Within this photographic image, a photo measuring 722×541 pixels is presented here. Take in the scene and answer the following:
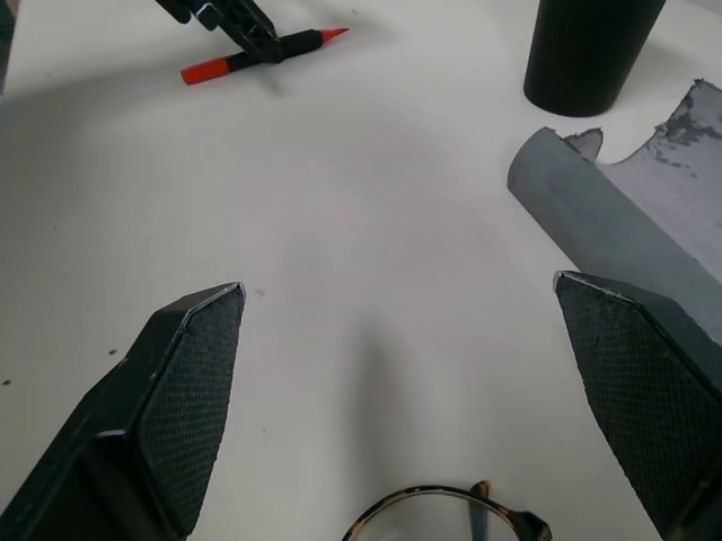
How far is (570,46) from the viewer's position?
24.5 cm

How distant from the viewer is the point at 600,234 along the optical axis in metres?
0.18

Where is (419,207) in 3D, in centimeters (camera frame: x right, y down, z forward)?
(3.0, -3.0, 21.5)

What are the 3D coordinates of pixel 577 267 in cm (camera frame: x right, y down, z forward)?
(9.6, -0.1, 19.3)

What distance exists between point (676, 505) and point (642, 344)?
2.3cm

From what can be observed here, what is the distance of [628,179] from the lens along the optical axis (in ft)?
0.74

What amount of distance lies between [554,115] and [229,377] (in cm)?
26.1

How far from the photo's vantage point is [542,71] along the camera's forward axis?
0.881ft

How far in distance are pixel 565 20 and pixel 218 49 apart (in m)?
0.24

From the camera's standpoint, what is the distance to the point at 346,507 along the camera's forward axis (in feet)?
0.43

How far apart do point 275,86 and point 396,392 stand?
0.741ft

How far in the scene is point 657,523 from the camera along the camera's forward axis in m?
0.07

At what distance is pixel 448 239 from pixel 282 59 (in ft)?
0.65

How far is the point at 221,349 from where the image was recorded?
0.283ft

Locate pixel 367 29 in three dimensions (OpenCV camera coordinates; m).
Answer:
(0.009, -0.190, 0.348)

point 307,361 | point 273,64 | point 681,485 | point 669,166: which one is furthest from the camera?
point 273,64

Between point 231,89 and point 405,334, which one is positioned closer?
point 405,334

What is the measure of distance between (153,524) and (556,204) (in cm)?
19.2

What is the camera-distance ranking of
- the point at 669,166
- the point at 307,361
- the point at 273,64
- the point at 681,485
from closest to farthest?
the point at 681,485 → the point at 307,361 → the point at 669,166 → the point at 273,64

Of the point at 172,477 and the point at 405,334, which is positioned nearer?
the point at 172,477

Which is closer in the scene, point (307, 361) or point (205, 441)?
point (205, 441)

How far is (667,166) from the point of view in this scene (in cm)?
23.2

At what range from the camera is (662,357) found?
6.7 centimetres
